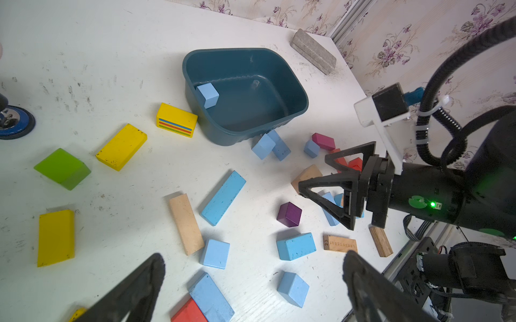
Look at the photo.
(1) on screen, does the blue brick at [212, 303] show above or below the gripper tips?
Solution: Below.
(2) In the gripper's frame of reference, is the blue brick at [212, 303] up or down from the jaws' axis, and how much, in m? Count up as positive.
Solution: -0.168
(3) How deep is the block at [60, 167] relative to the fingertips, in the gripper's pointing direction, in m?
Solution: 0.115
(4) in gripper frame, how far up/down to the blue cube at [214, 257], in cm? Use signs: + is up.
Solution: -12.8
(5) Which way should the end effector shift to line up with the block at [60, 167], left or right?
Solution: left
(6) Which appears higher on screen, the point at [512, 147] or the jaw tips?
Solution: The point at [512, 147].
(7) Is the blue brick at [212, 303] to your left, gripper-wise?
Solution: Yes.
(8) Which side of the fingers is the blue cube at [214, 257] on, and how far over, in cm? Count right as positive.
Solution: -5.4
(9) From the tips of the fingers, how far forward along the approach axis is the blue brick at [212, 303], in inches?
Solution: 2.5
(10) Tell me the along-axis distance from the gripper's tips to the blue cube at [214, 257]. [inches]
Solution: 3.7
